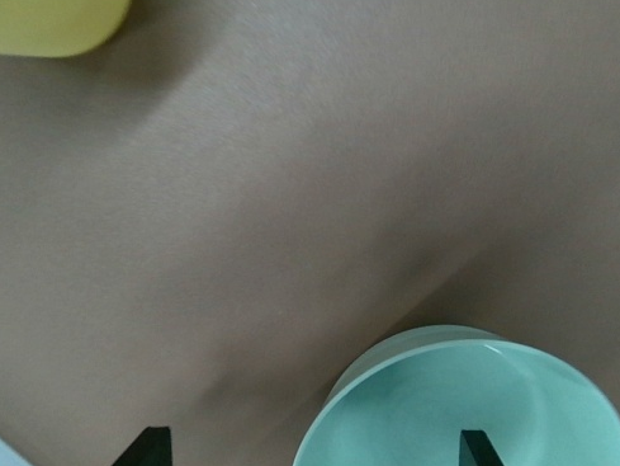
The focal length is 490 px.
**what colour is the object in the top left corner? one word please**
yellow

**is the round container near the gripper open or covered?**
it's open at the top.

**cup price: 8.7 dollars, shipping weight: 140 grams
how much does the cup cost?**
8.7 dollars

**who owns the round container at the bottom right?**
can't tell from the photo

**Is the gap between the camera and the bowl seen at [446, 451] smaller than 10 centimeters? (Y/N)**
N

**Could you estimate how far point [344, 305] is from the camera? Report lengths in centimetres. Number only.**
19.3

**What's the z-distance of point [367, 230] from the camera? Report lengths in centimetres. Number only.**
18.7

**What's the distance from my viewpoint to point [392, 295]? Report lengths in centimetres. Number only.**
19.1

